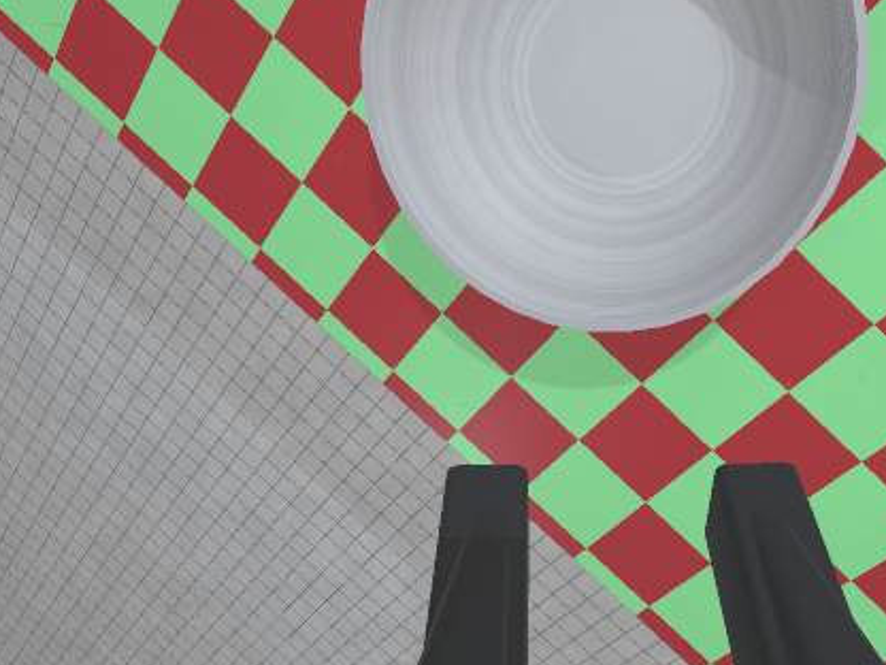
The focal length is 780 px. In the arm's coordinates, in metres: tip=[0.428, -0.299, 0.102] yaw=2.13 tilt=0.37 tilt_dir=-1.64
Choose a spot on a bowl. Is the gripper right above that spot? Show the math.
Bowl: at (614, 135)
Where the gripper would land: (735, 194)
Offset right in the image ≈ -0.047 m
Offset up in the image ≈ 0.017 m
Image right, in the arm's axes = (cos(yaw), sin(yaw)) = (cos(2.13), sin(2.13)) = (-0.531, 0.848)
Image up, in the arm's axes = (-sin(yaw), cos(yaw)) = (-0.848, -0.531)
Move = offset right · image right + offset up · image up = -0.047 · (-0.531, 0.848) + 0.017 · (-0.848, -0.531) = (0.011, -0.049) m
New position = tip + move = (0.428, -0.299) + (0.011, -0.049) = (0.439, -0.348) m
Length of the move = √(0.011² + (-0.049)²) = 0.050 m
Lined up (within 0.02 m)? 0.050 ≥ 0.02, so no
